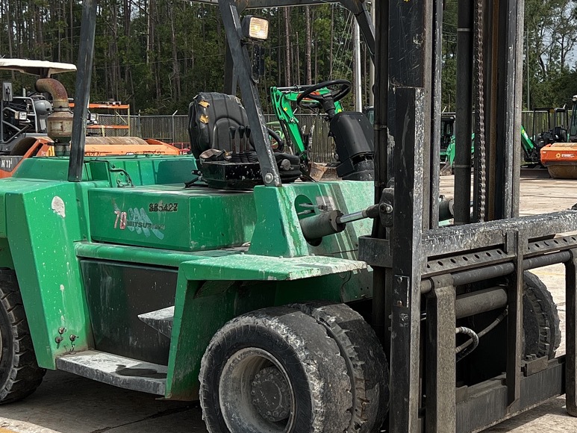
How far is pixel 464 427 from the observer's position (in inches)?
186

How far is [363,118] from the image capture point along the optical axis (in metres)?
5.77

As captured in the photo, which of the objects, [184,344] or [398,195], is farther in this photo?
[184,344]

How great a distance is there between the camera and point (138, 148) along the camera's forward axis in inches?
503

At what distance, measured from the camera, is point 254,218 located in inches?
216

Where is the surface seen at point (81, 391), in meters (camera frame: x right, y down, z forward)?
(-1.29, 1.11, 6.78)

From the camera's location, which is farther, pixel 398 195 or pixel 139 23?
pixel 139 23

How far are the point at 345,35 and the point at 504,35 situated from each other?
134 centimetres

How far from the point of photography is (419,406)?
450 cm

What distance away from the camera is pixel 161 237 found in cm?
551

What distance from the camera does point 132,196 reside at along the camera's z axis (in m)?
5.74

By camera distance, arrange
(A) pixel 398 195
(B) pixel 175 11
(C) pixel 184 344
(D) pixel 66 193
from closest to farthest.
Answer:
(A) pixel 398 195, (C) pixel 184 344, (D) pixel 66 193, (B) pixel 175 11

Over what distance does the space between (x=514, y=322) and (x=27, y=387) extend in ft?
10.0

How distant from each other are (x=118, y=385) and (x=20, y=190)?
1426 millimetres

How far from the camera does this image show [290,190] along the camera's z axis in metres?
5.00

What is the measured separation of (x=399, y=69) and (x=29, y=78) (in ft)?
161

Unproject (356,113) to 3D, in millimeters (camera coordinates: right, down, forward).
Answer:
(390, -590, 5799)

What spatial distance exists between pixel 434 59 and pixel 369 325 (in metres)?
1.32

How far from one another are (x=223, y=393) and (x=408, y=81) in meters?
1.68

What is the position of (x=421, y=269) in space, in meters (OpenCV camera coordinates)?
(0.57, 0.23, 4.33)

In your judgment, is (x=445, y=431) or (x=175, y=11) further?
(x=175, y=11)

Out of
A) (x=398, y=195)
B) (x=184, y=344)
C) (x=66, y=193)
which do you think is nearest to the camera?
(x=398, y=195)

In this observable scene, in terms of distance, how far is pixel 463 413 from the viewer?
15.4 feet
